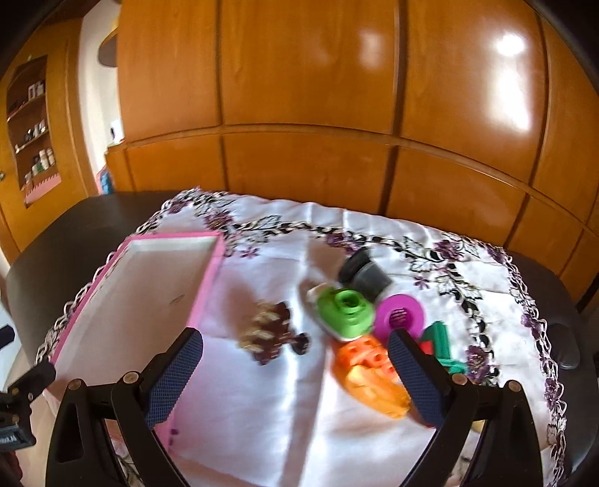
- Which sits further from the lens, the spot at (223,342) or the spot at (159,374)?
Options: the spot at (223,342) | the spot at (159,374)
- the spot at (223,342)
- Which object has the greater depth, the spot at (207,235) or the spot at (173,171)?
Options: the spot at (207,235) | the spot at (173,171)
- the spot at (173,171)
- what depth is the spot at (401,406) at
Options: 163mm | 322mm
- 163mm
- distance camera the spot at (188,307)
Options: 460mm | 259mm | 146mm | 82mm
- 259mm
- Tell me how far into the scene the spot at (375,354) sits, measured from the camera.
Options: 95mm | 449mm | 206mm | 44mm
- 206mm
